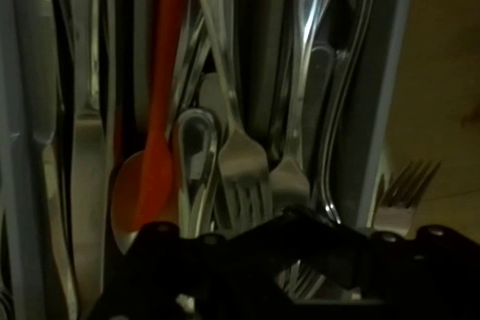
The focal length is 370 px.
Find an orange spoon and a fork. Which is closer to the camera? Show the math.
Orange spoon: at (143, 187), depth ~ 19.5 cm
Fork: at (397, 203), depth ~ 24.0 cm
Compare the depths: 19.5 < 24.0
Closer to the camera: orange spoon
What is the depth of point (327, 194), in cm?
21.4
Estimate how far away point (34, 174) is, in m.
0.196
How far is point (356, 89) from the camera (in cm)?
20.0
